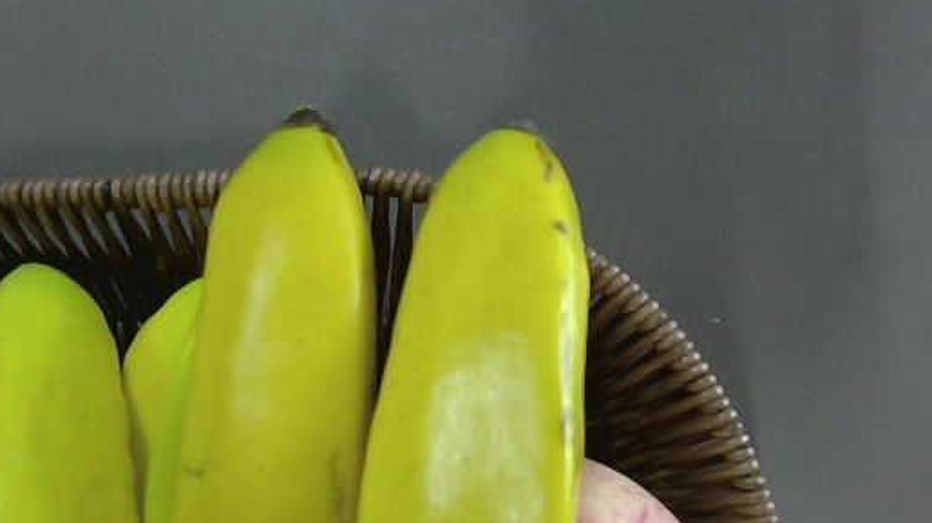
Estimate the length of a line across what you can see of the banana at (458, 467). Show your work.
Real size ≈ 3.7 cm
Edge pixels: (366, 463), (577, 474)
Apparent size = √((577 − 366)² + (474 − 463)²) = 211 px
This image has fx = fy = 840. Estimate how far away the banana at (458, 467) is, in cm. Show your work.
Distance from the camera = focal length × real size ÷ apparent size = 840 × 3.7 ÷ 211 = 14.7 cm
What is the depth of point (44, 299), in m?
0.20
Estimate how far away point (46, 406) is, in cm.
18.4
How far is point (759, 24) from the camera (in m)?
0.24
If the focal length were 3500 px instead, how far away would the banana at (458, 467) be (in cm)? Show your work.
Distance from the camera = focal length × real size ÷ apparent size = 3500 × 3.7 ÷ 211 = 61.4 cm
